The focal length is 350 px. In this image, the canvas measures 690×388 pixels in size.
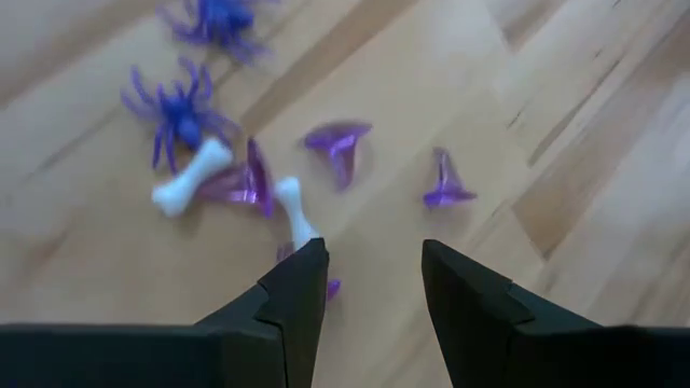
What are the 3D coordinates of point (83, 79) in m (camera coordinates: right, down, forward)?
(-0.070, -0.031, 0.091)

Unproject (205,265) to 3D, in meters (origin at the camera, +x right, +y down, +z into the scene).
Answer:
(-0.043, 0.021, 0.107)

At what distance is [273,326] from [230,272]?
5.8 centimetres

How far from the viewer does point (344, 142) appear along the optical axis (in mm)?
123

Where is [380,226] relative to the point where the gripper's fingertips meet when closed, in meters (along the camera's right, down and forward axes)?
(0.002, -0.008, 0.022)

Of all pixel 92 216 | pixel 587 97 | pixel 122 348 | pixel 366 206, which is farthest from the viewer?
pixel 587 97

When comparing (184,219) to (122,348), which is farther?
(184,219)

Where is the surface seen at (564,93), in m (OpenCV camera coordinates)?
(0.106, -0.051, 0.169)

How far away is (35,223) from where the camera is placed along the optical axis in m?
0.089

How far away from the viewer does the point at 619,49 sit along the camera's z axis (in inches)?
7.23

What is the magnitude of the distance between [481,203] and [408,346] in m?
0.068

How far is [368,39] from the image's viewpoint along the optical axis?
0.124 meters

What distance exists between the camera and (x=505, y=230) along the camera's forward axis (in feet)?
0.518

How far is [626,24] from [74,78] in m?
0.248

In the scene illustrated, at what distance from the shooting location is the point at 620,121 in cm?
18.8

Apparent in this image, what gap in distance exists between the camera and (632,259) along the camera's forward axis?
20.1cm

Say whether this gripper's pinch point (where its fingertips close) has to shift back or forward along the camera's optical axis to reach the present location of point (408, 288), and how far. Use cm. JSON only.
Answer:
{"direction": "forward", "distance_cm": 2.8}

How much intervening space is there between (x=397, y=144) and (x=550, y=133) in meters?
0.086

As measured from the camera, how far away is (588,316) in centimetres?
18.7

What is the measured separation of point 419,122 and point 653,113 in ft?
0.541

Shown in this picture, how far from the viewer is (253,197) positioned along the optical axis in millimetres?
111

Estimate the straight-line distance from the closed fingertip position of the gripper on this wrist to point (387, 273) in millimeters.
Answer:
27

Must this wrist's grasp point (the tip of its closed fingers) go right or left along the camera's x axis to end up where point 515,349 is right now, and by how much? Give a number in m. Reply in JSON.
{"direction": "right", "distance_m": 0.018}

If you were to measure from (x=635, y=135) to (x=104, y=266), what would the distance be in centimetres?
25.6

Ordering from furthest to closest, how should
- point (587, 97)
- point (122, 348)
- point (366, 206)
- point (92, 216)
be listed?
1. point (587, 97)
2. point (366, 206)
3. point (92, 216)
4. point (122, 348)

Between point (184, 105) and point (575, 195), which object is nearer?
point (184, 105)

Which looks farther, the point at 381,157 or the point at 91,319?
the point at 381,157
